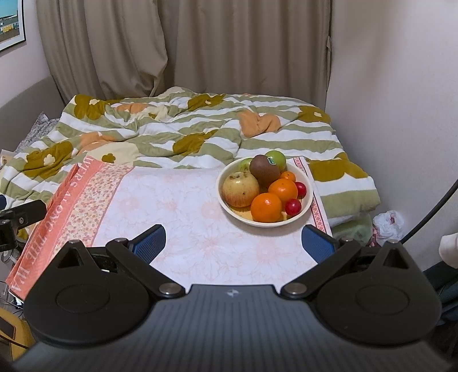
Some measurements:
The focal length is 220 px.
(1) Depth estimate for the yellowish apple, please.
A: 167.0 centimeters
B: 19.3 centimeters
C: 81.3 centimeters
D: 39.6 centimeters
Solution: D
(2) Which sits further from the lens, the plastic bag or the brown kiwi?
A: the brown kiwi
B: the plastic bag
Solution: B
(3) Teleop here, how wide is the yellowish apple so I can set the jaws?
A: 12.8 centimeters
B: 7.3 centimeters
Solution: B
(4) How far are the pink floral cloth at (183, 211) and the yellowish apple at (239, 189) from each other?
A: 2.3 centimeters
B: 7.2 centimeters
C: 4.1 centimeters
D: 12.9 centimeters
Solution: D
